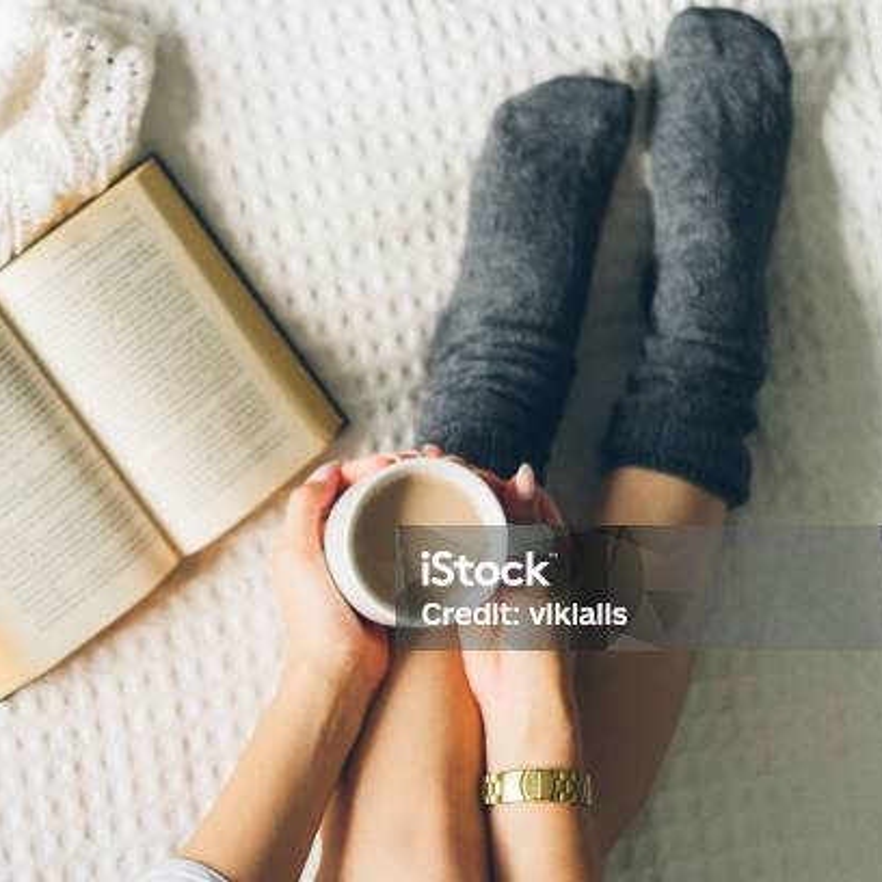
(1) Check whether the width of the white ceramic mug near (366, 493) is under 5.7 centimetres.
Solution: no
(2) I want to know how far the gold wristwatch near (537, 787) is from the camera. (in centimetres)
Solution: about 100.3 centimetres
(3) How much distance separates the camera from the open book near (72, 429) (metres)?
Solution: about 1.108 metres
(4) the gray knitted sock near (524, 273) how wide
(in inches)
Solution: about 2.9 inches
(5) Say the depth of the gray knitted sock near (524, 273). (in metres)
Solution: about 1.130 metres
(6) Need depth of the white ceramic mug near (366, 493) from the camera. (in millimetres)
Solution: about 990 millimetres
